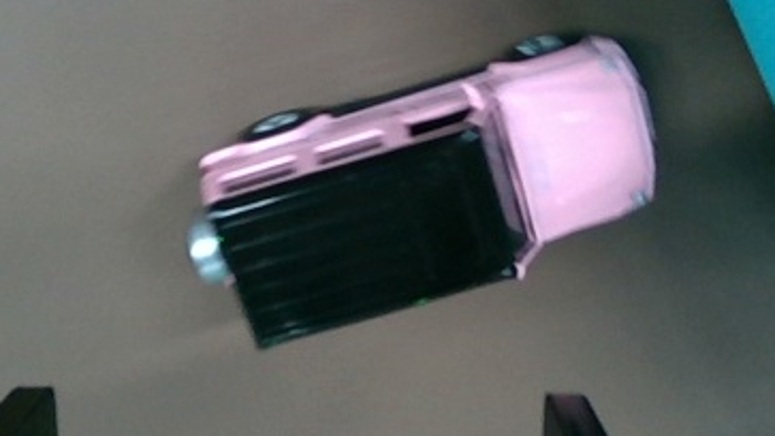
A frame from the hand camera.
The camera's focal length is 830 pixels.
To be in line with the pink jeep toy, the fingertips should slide 0.5 inches right.
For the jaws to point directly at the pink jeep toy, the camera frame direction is up.
